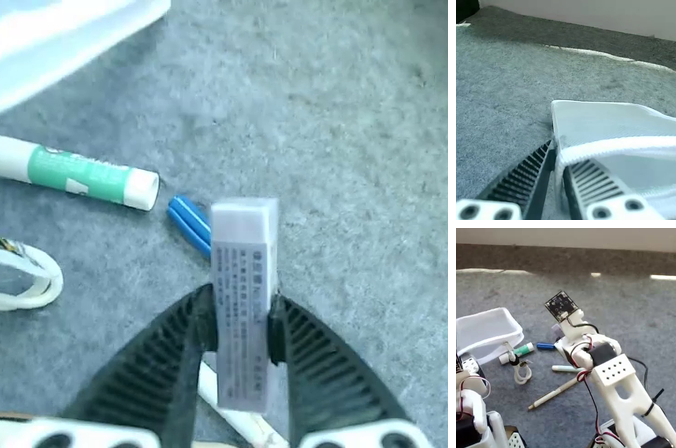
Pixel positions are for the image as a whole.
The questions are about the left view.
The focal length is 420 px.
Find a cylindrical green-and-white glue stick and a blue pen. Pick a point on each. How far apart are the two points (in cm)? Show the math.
Cylindrical green-and-white glue stick: pixel (69, 171), depth ≈ 20.2 cm
Blue pen: pixel (190, 224), depth ≈ 21.3 cm
Gap across the image ≈ 6.1 cm
Depth gap = 21.3 − 20.2 = 1.1 cm
Straight-line distance = √(gap across the image² + depth gap²) = √(6.1² + 1.1²) = 6.2 cm
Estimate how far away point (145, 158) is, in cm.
22.7
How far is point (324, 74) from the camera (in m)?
0.251
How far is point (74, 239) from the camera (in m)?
0.213
